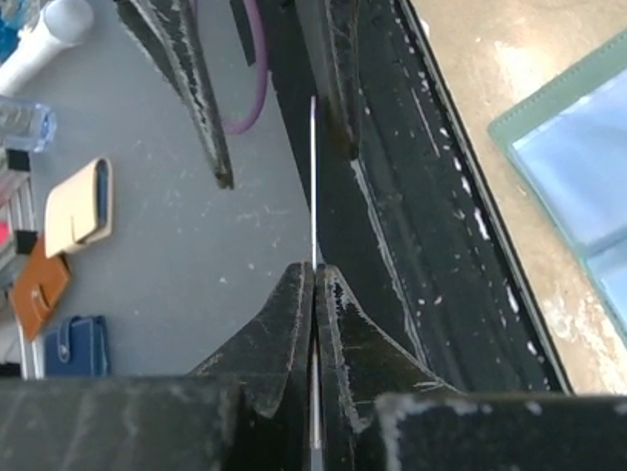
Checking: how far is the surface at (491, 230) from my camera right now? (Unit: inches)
12.6 inches
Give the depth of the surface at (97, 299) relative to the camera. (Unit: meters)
0.590 meters
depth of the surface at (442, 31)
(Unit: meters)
0.347 meters
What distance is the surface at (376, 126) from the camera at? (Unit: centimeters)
37.3 centimeters
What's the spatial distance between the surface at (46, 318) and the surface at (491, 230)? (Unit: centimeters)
50.4 centimeters
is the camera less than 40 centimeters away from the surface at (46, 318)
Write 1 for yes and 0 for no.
0
